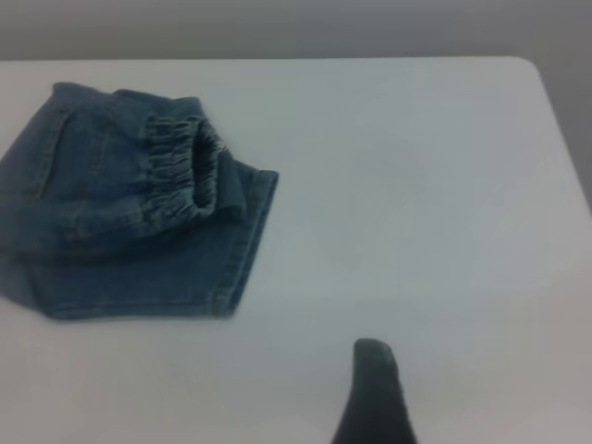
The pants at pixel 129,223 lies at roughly 50.3 cm from the camera.
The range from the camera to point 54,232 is 51.6 cm.
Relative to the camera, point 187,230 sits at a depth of 53.7 cm.
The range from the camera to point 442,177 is 61.3 cm.
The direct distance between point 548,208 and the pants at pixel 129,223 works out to 41.5 cm.
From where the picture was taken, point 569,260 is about 54.0 cm away.
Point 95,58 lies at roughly 85.8 cm from the camera.
